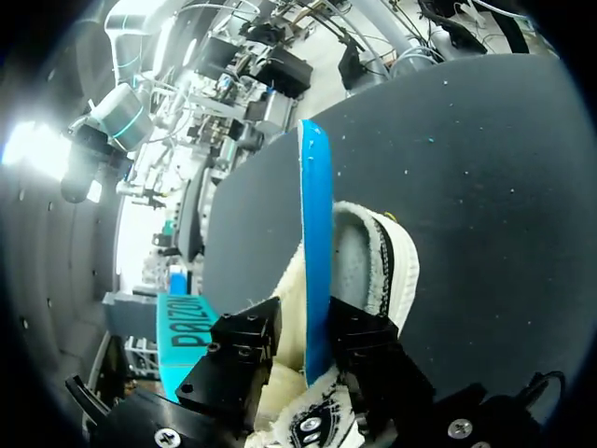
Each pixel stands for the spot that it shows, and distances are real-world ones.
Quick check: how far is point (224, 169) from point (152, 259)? 2.774 m or so.
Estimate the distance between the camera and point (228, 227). It's roughly 0.431 m from the lens.
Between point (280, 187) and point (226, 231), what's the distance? About 0.230 m apart.
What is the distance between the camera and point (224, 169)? 3.107 m from the camera.
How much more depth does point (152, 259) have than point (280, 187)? Approximately 3.266 m.
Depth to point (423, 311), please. Close to 0.108 m.
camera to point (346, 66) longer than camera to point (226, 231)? yep
